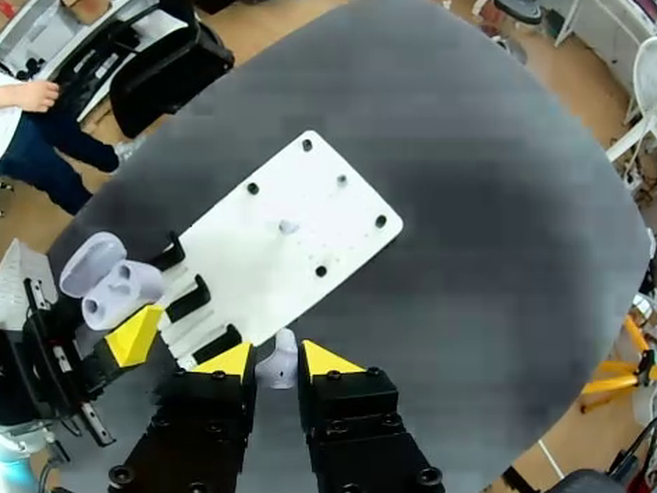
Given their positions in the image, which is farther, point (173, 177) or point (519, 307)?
point (173, 177)

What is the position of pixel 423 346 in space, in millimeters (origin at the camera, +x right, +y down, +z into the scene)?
(101, 103, 284)

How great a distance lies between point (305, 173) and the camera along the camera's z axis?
1.065 ft

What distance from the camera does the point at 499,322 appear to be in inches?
11.05

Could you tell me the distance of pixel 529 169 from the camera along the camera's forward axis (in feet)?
1.01

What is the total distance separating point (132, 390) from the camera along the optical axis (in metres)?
0.30

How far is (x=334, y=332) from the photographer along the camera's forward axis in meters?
0.29

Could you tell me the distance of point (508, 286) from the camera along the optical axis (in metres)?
0.29

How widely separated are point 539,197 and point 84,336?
2.186 feet

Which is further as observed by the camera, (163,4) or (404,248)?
(163,4)

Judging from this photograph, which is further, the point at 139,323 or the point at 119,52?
the point at 119,52

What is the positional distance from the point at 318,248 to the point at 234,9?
6.853 feet

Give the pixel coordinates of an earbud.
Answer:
(277, 361)

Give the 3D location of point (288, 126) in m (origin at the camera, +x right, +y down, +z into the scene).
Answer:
(-0.047, -0.151, 0.346)

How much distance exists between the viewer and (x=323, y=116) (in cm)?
34.5

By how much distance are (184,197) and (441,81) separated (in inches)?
15.10

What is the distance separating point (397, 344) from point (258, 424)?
17.6cm

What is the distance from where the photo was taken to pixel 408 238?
0.31m
